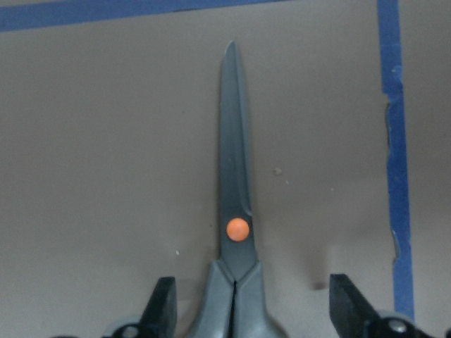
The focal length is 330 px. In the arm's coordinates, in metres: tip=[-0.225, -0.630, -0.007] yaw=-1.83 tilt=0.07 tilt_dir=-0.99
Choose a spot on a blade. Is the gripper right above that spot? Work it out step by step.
Blade: at (238, 255)
Spot straight below the gripper: (251, 288)
Gap right in the image ~ -0.006 m
Gap up in the image ~ 0.020 m
Image right, in the arm's axes = (cos(yaw), sin(yaw)) = (cos(-1.83), sin(-1.83)) = (-0.256, -0.967)
Image up, in the arm's axes = (-sin(yaw), cos(yaw)) = (0.967, -0.256)
Move = gap right * image right + gap up * image up = -0.006 * (-0.256, -0.967) + 0.020 * (0.967, -0.256) = (0.021, 0.001) m
Target = tip + move = (-0.225, -0.630) + (0.021, 0.001) = (-0.204, -0.629) m
Distance to move = sqrt(0.021**2 + 0.001**2) = 0.021 m
Lined up (within 0.02 m)? 0.021 >= 0.02, so no
